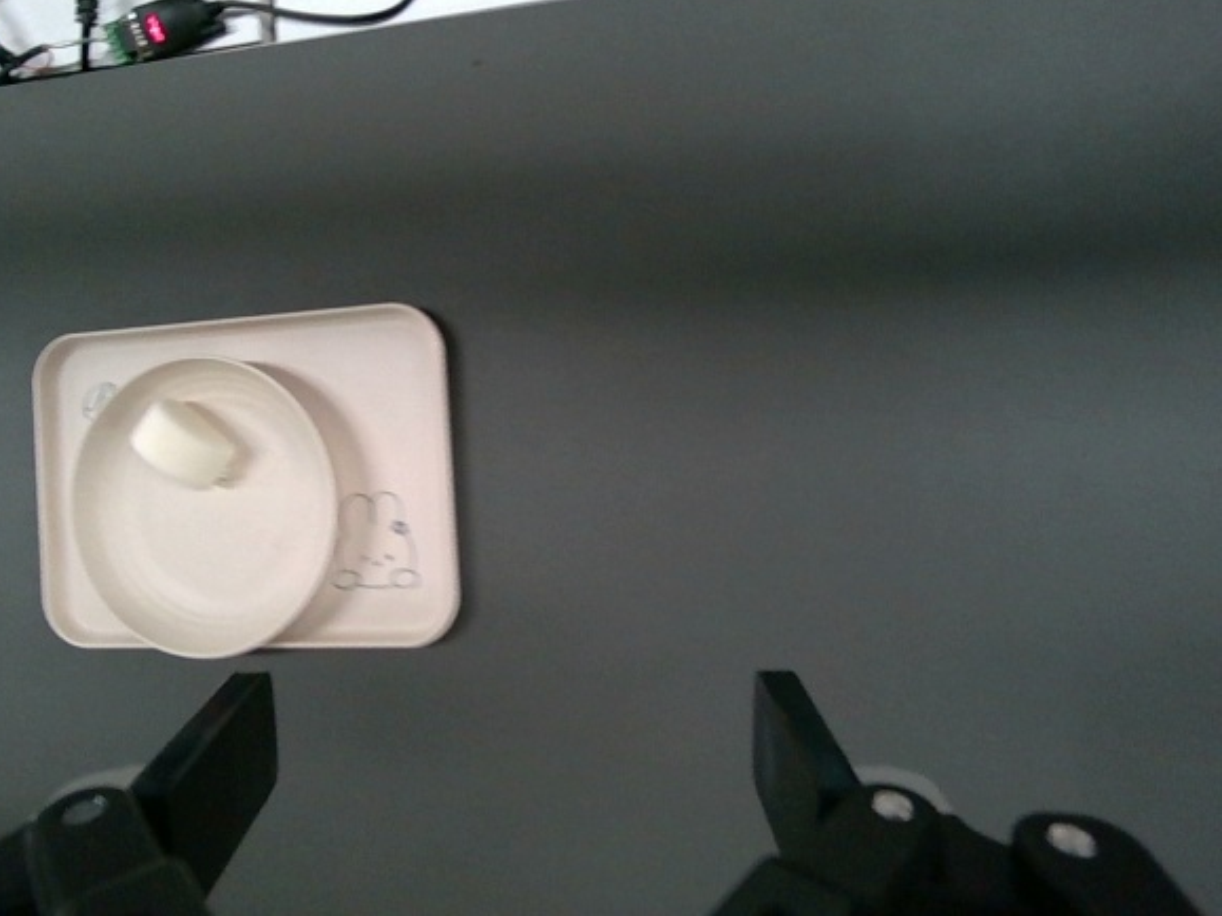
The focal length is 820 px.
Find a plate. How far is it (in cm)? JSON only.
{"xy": [205, 573], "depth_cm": 55.9}
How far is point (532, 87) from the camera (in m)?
0.521
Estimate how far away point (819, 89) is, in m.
0.488
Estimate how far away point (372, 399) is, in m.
0.537
